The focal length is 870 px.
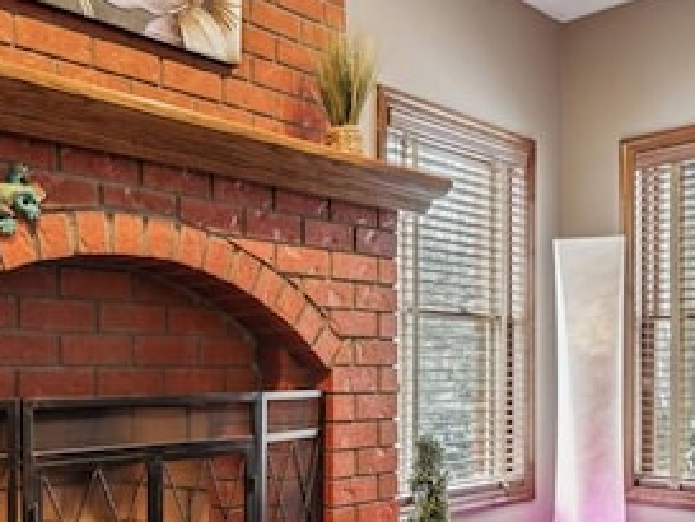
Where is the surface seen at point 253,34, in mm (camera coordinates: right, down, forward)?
(-273, -632, 2555)

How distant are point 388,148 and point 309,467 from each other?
130 centimetres

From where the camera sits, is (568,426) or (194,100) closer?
(194,100)

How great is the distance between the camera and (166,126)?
1973 mm

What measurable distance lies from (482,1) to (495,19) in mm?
106

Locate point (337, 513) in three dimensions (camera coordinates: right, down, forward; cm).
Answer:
(-3, 74, 249)

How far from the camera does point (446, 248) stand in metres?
3.56

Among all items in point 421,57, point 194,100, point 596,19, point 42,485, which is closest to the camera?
point 42,485

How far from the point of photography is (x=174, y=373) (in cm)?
236

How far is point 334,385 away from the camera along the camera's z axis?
2.52 metres

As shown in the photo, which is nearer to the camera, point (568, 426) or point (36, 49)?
point (36, 49)

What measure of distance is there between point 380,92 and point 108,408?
1.71m

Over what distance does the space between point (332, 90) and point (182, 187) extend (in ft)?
2.06

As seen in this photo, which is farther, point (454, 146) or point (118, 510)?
point (454, 146)

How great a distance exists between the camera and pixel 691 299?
3.77 meters

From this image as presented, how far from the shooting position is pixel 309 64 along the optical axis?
8.90 feet

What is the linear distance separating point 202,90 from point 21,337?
2.70 feet

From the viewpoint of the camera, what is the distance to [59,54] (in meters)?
2.08

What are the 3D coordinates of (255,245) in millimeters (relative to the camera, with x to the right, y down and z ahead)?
(-247, -36, 2330)

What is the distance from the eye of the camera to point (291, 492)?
2.42 m

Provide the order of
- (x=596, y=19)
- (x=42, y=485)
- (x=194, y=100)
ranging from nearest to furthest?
1. (x=42, y=485)
2. (x=194, y=100)
3. (x=596, y=19)

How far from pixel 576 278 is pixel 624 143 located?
692 millimetres

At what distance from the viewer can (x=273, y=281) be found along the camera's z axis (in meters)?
2.36
